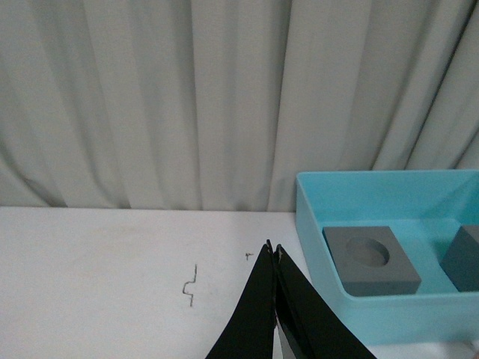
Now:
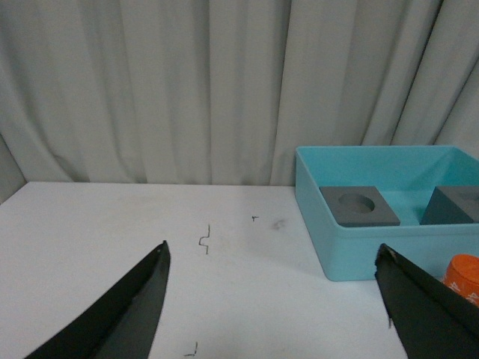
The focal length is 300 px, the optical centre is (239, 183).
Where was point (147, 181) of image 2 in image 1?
[130, 206]
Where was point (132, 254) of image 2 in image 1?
[104, 305]
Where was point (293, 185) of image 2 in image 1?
[294, 212]
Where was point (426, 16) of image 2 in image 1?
[457, 23]
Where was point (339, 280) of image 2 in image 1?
hidden
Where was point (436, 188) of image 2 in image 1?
[462, 227]
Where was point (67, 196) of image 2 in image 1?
[39, 225]
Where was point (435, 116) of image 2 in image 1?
[459, 138]
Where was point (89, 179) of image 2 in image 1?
[65, 204]
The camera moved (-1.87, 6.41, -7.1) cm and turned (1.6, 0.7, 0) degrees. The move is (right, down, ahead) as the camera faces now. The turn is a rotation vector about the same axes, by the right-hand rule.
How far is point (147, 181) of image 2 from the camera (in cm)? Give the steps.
In image 1: (130, 206)
Lens distortion: small
With the camera's turn undone = (130, 206) rotated by (-1.6, -0.7, 0) degrees = (126, 215)
Shift in y = 215 - 181 = 34 px
Pixels from centre = 215 - 183 = 32 px
Depth = (focal length × move down - pixels from centre × move ahead) / shift = (300 × 6.41 - 32 × (-7.1)) / 34 = (1923 - (-227.2)) / 34 = 2150.2 / 34 = 63.2 cm
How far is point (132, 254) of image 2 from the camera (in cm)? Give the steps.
In image 1: (104, 305)
Lens distortion: small
With the camera's turn undone = (104, 305) rotated by (-1.6, -0.7, 0) degrees = (98, 316)
Shift in y = 316 - 254 = 62 px
Pixels from centre = 316 - 183 = 133 px
Depth = (focal length × move down - pixels from centre × move ahead) / shift = (300 × 6.41 - 133 × (-7.1)) / 62 = (1923 - (-944.3)) / 62 = 2867.3 / 62 = 46.2 cm
